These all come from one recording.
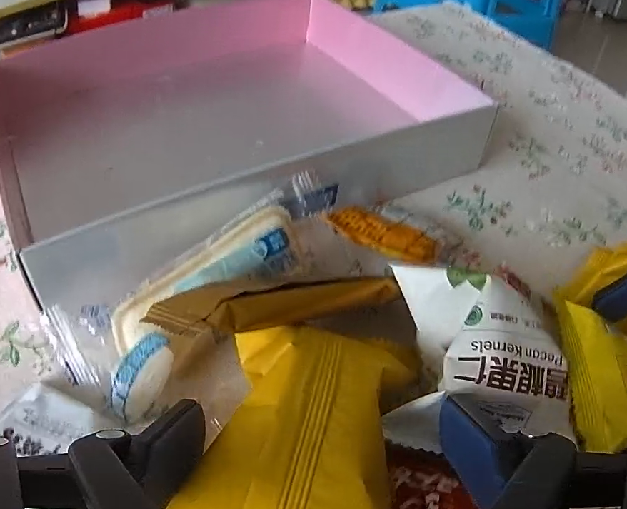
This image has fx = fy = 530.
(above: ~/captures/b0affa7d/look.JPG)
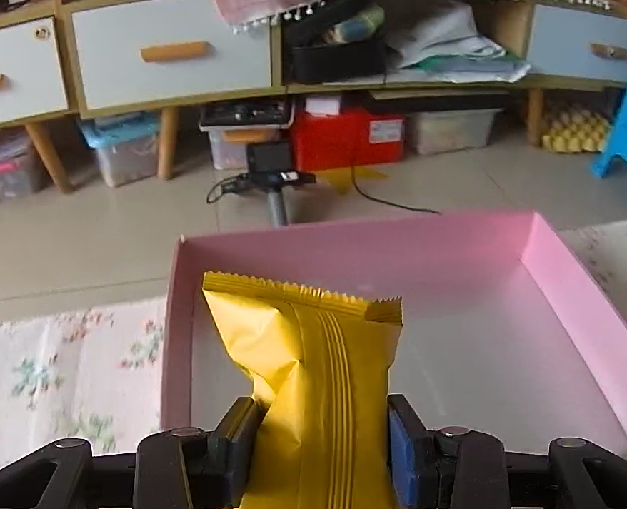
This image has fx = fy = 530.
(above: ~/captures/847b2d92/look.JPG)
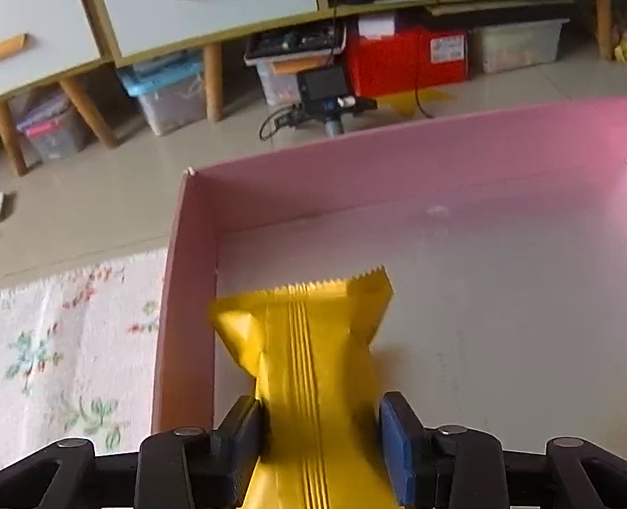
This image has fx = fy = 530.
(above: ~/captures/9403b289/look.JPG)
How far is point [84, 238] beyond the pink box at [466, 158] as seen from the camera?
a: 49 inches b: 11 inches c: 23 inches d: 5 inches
c

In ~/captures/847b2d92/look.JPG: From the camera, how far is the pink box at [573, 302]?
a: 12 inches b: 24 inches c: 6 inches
a

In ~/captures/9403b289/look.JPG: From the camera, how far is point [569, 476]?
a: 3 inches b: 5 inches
a

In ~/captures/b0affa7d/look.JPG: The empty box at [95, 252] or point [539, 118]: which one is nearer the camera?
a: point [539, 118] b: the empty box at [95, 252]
b

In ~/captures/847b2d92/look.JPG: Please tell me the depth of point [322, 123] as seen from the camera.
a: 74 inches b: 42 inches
b

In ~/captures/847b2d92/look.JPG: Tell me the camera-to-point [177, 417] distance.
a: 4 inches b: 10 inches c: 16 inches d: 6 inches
b

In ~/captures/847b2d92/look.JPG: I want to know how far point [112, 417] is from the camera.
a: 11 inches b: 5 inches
a

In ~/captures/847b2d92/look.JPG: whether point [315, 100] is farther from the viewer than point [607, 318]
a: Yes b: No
a

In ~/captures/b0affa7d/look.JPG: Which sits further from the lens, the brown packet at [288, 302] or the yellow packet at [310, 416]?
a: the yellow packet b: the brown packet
b

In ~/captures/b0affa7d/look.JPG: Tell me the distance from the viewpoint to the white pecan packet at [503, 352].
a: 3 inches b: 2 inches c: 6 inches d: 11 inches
c

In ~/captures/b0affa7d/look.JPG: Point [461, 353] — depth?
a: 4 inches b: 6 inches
b

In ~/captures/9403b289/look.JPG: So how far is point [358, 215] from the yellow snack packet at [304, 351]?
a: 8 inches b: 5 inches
b

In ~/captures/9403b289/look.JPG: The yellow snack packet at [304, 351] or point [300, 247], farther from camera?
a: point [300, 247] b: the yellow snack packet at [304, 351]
a

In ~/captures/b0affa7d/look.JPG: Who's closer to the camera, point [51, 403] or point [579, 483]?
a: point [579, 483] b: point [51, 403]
a

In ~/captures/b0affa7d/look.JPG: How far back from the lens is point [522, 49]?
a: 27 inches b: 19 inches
b

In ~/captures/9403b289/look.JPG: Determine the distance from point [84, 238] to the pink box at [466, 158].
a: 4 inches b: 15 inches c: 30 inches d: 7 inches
c

